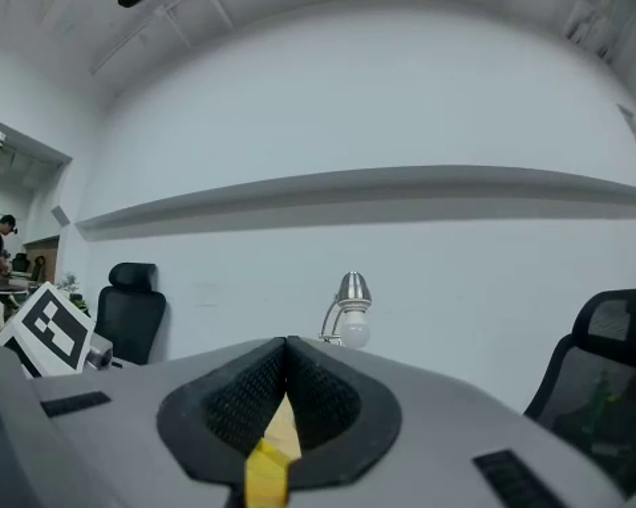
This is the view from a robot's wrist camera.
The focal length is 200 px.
### Which is the more distant of point (413, 348) and point (191, 301)?
Point (191, 301).

### Could you work out the distance between point (191, 301) and point (195, 102)?
About 121.6 centimeters.

### Tell me how far into the scene point (259, 76) sits, measured from the camera.
About 85.4 centimeters.

